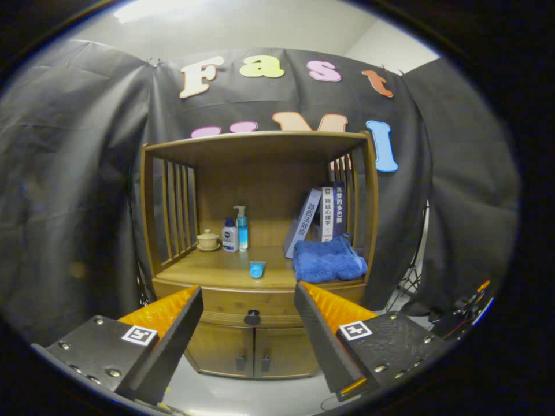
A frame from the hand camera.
**Question:** Verify: the surface at (335, 312) has smaller depth from the camera than the surface at (354, 200). Yes or no?
**Answer:** yes

**Question:** Estimate the camera's range to the lidded cup located at (208, 238).
**Answer:** Somewhere near 25 in.

**Question:** which is deeper the drawer located at (242, 303) or the countertop located at (219, 270)
**Answer:** I think the countertop.

**Question:** i need the depth for the wooden cabinet located at (256, 253)
**Answer:** Close to 25 in.

**Question:** Which is closer: the surface at (306, 123), the folded blue towel located at (327, 260)?
**Answer:** I'd say the folded blue towel located at (327, 260).

**Question:** What is the depth value of the surface at (314, 201)?
**Answer:** 22 in.

